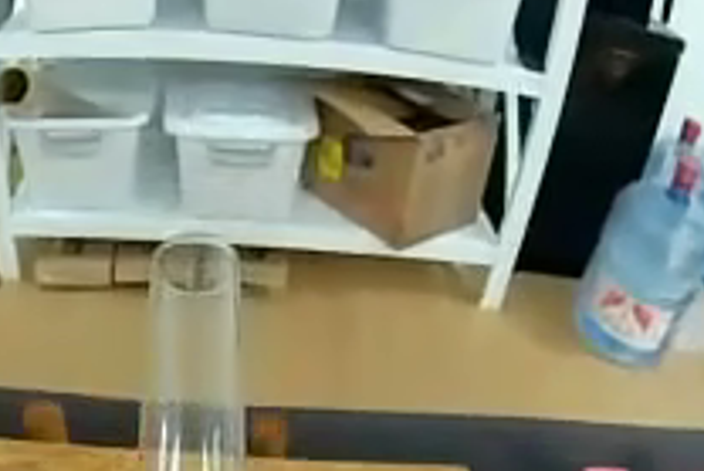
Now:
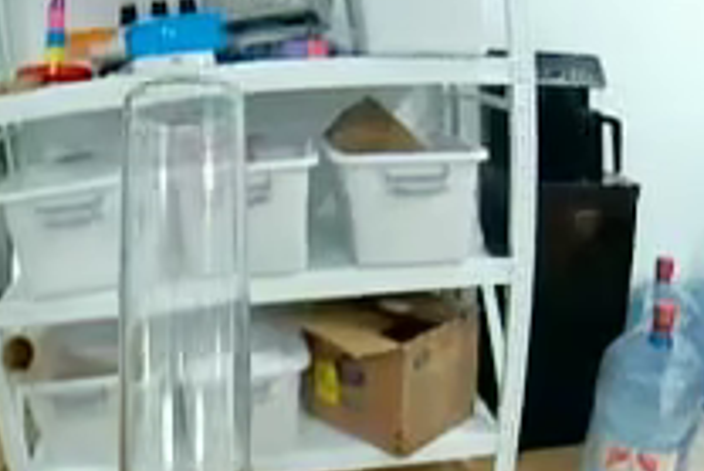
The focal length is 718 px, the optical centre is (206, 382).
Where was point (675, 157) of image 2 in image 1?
out of view
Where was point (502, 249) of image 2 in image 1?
[536, 63]
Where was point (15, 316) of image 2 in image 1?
[13, 49]
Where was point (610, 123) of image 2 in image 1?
out of view
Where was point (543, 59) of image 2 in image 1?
out of view
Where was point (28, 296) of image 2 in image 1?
[30, 28]
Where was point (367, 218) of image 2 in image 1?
out of view
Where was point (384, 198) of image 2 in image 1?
out of view
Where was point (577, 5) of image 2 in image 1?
out of view
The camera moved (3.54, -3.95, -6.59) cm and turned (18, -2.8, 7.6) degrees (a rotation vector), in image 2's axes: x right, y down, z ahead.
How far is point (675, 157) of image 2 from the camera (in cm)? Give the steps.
In image 1: out of view, so can't triangulate
Depth by eye ≈ 171.3 cm
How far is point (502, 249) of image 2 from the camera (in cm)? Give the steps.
In image 1: (536, 63)
Lens distortion: too large to triangulate
Depth by eye ≈ 145.7 cm
